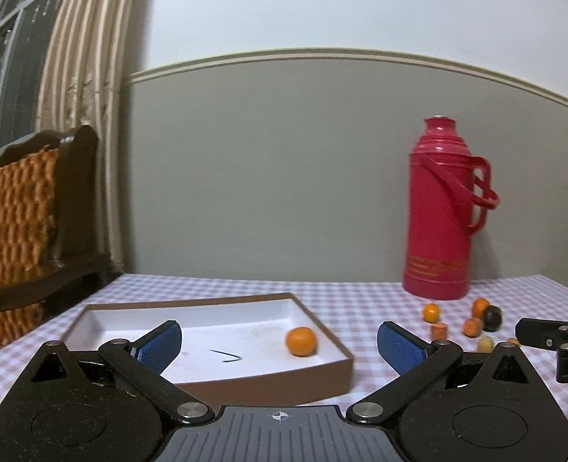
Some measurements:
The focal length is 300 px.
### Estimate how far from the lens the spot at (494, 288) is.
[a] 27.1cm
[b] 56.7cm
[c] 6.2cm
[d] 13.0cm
b

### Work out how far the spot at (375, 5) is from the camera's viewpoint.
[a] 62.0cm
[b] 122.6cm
a

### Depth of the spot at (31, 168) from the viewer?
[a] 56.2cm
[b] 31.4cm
a

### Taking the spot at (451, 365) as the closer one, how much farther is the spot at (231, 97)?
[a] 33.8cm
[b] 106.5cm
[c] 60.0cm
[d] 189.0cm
c

